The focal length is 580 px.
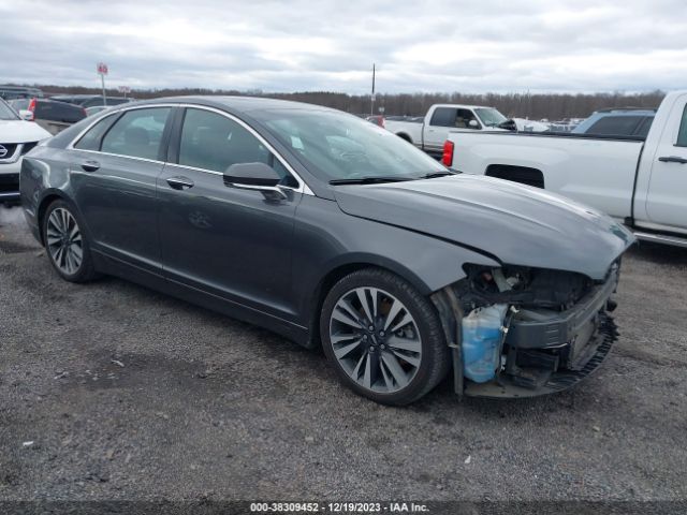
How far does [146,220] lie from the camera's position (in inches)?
169

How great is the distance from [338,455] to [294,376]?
86cm

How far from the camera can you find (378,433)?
3.00 m

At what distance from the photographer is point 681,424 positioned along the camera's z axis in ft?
10.3

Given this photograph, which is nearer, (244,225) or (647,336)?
(244,225)

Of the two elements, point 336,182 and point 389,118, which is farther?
point 389,118

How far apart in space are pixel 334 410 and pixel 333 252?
0.87m

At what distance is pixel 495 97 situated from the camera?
61.5m

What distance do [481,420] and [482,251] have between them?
951 millimetres

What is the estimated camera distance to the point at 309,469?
2.71 m

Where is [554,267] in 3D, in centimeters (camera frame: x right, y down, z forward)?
(104, 5, 288)

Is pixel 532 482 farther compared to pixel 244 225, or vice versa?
pixel 244 225

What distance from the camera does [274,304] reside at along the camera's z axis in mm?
3650

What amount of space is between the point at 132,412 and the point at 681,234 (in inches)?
225

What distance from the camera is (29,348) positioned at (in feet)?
12.7

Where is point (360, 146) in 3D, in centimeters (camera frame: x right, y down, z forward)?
(12, -79, 416)

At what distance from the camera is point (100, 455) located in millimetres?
2750

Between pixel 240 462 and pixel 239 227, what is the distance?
151 centimetres

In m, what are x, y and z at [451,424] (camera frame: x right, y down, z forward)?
(0.58, 0.89, 3.12)

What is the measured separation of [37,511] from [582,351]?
2823 mm

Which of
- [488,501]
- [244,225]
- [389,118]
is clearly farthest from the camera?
[389,118]

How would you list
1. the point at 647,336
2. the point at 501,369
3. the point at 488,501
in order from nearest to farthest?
the point at 488,501, the point at 501,369, the point at 647,336

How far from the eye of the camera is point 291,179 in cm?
357
